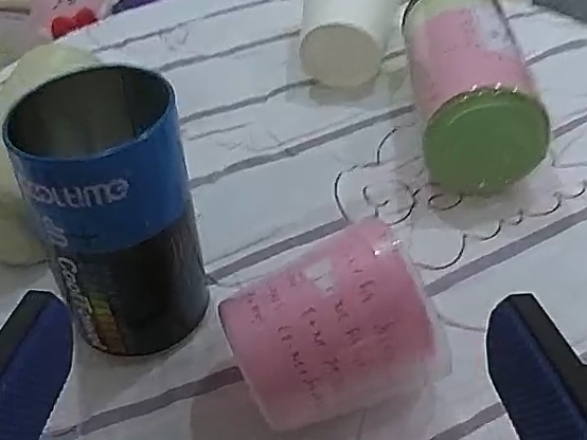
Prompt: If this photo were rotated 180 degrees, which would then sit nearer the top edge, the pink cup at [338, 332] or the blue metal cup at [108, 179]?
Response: the pink cup

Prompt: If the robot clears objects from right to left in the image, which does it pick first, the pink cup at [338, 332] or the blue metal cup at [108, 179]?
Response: the pink cup

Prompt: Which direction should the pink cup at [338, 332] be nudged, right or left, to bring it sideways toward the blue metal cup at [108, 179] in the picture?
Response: left

